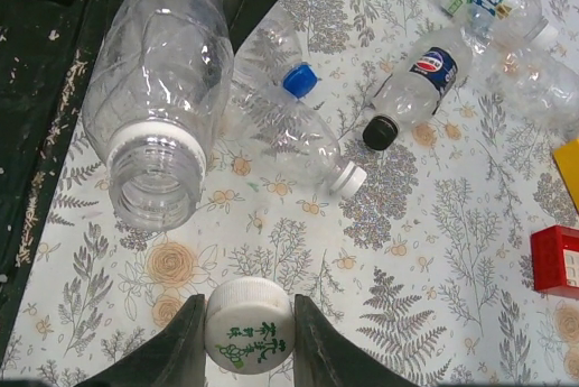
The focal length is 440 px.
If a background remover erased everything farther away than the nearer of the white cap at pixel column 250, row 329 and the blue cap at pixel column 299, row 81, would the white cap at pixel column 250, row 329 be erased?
no
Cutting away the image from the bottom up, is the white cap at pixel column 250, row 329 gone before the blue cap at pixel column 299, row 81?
yes
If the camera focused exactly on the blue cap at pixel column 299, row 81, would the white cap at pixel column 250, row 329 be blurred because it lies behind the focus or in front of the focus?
in front of the focus
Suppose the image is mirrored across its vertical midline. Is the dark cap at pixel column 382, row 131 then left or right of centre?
left
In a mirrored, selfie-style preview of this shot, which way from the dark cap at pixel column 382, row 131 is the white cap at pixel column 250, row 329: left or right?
right
